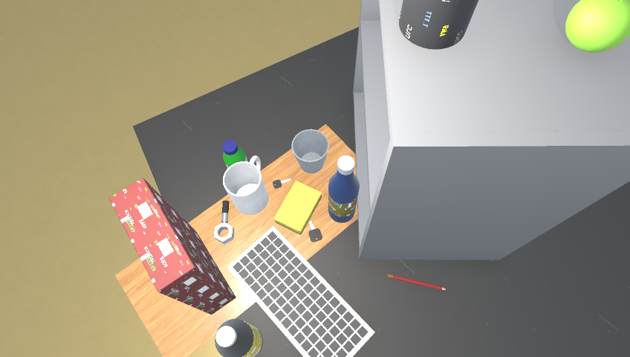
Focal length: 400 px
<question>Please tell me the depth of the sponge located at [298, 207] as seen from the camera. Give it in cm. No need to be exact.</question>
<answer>Approximately 87 cm.</answer>
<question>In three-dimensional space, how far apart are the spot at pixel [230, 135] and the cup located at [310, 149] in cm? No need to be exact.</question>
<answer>Around 21 cm.</answer>
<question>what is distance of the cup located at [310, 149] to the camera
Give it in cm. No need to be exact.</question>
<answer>Around 94 cm.</answer>
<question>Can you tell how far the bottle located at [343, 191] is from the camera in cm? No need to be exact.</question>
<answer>The camera is 74 cm from the bottle located at [343, 191].</answer>
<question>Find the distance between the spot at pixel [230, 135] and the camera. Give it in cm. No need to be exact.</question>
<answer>About 98 cm from the camera.</answer>
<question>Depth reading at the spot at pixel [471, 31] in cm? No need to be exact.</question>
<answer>It's 47 cm away.</answer>
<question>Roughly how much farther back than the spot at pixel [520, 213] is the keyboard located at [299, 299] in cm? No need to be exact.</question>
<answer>Around 22 cm, I think.</answer>
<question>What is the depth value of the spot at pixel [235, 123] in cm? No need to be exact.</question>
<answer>Somewhere near 100 cm.</answer>
